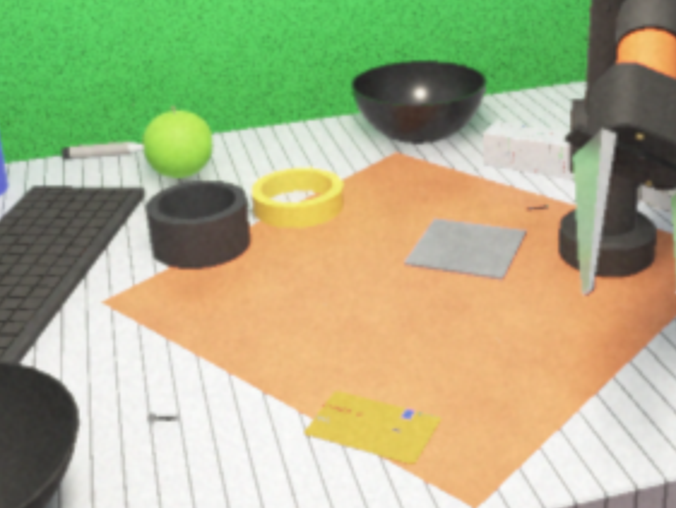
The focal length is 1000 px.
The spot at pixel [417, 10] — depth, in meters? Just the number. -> 1.386
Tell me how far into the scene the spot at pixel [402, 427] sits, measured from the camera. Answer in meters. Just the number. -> 0.723
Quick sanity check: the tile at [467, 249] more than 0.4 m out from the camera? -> yes
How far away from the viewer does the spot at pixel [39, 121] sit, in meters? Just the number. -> 1.329
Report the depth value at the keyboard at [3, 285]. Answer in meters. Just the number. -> 0.904
